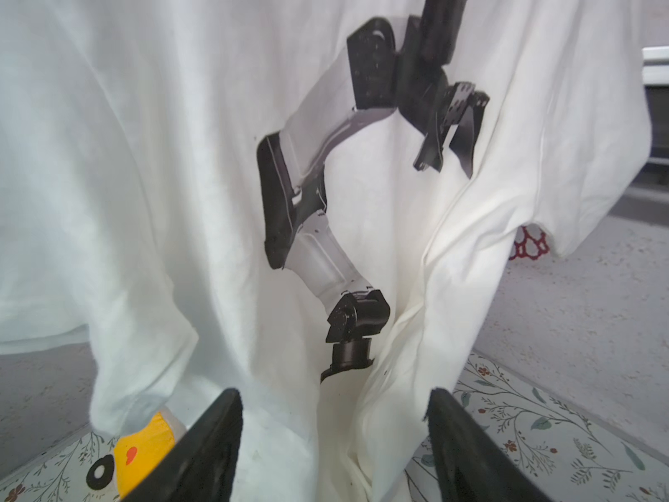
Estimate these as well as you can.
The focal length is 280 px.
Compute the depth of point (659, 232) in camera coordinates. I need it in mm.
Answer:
Its depth is about 314mm.
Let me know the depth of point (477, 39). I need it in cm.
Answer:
Around 17.6cm.
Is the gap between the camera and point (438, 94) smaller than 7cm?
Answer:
no
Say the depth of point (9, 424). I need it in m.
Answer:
Roughly 0.400m from the viewpoint.
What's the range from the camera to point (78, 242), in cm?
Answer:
The camera is 10.2cm from point (78, 242).
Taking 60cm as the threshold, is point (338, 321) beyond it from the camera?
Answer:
no
